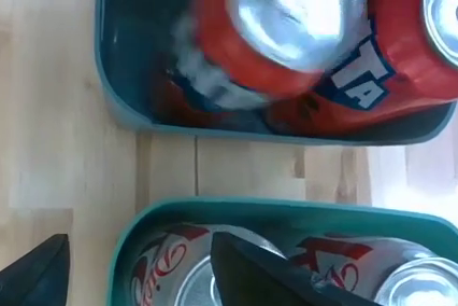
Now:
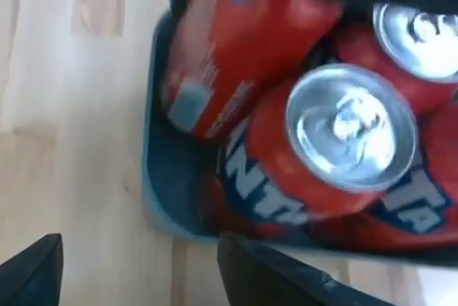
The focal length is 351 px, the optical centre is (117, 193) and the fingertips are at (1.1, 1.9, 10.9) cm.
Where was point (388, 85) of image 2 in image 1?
out of view
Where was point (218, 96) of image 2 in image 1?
out of view
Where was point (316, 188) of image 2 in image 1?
[262, 69]
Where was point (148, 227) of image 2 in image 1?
[111, 123]
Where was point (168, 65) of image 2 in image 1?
out of view
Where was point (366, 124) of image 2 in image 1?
out of view
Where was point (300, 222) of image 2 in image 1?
[250, 107]
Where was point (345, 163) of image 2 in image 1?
[290, 39]
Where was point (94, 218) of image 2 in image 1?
[56, 118]
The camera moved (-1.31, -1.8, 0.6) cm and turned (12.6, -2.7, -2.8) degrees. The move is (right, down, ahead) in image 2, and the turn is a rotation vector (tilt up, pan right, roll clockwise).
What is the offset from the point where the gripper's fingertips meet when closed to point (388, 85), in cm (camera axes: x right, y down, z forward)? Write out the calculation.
Same point in image 1: out of view, so can't triangulate
Estimated depth ≈ 14.4 cm
Right of the camera ≈ 11.3 cm
Down from the camera ≈ -4.5 cm
Offset = (right, down, depth) − fingertips = (11.3, -4.5, 14.4) − (1.1, 1.9, 10.9) = (10.2, -6.4, 3.5) cm
Between the fingers? no
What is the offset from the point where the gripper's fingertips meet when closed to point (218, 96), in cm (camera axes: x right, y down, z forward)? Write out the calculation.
Same point in image 1: out of view, so can't triangulate
Estimated depth ≈ 17.7 cm
Right of the camera = (x − centre x) × depth ÷ focal length = (218 − 117) × 17.7 ÷ 351 = 5.1 cm
Down from the camera = (y − centre y) × depth ÷ focal length = (96 − 193) × 17.7 ÷ 351 = -4.9 cm
Offset = (right, down, depth) − fingertips = (5.1, -4.9, 17.7) − (1.1, 1.9, 10.9) = (4.0, -6.8, 6.8) cm
Between the fingers? no
